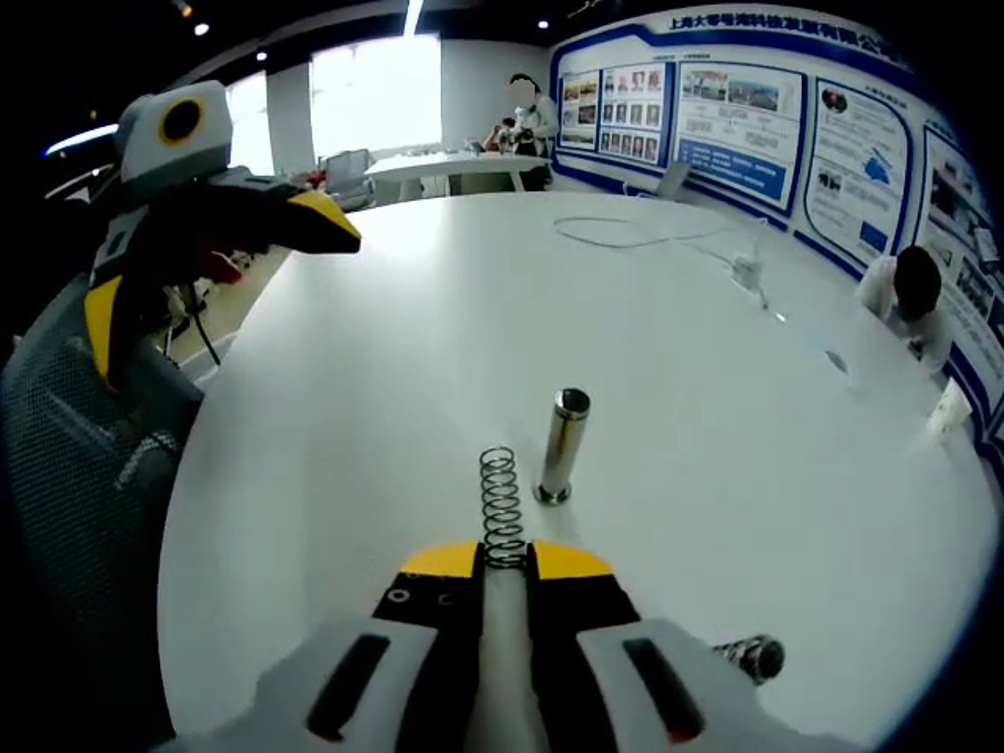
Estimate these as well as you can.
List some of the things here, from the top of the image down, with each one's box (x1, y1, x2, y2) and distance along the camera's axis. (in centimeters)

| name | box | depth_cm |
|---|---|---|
| gray mesh chair | [325, 149, 373, 212] | 248.1 |
| white table | [366, 152, 549, 201] | 162.3 |
| gray mesh chair | [657, 162, 690, 201] | 189.9 |
| white power adapter | [731, 218, 767, 307] | 31.4 |
| silver metal cylinder | [535, 387, 591, 504] | 10.0 |

